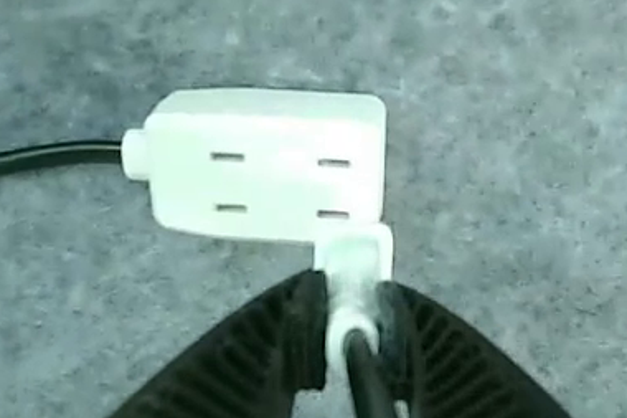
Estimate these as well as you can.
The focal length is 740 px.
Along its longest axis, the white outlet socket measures 5.5 centimeters.
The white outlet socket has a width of 3.1 centimeters.
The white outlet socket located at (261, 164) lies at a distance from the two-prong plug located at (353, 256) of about 2.7 centimeters.
